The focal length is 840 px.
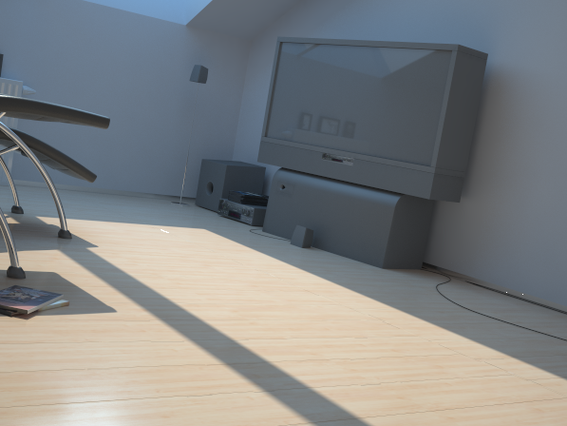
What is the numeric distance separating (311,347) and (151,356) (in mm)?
679

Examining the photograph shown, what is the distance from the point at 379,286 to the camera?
4667mm

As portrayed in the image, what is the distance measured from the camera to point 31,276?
11.4 feet

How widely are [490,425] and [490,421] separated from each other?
40 mm

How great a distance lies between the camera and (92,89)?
6809 mm

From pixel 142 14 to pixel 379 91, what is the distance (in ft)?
7.91

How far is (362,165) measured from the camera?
5.62m

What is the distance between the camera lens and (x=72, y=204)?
5957 millimetres

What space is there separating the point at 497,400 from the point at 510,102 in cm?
290

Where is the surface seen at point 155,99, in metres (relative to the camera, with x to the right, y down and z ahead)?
(-1.09, -0.96, 7.15)

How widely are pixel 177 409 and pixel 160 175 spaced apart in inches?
207

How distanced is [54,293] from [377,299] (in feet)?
5.80

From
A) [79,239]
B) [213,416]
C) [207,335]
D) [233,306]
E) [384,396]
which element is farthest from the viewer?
[79,239]

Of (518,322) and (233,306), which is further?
(518,322)

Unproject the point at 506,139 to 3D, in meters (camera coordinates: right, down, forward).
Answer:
(1.39, -0.46, 5.26)

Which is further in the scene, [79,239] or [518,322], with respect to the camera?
[79,239]

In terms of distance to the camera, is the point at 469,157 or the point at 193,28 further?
the point at 193,28

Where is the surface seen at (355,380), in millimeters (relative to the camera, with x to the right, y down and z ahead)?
(235, 545, 2731)

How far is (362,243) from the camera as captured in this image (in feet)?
18.1

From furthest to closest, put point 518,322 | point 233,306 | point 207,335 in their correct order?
point 518,322 → point 233,306 → point 207,335

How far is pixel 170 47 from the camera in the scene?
7.15m

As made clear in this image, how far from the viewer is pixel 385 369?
2.93 meters

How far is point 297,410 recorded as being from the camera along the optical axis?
7.68 ft
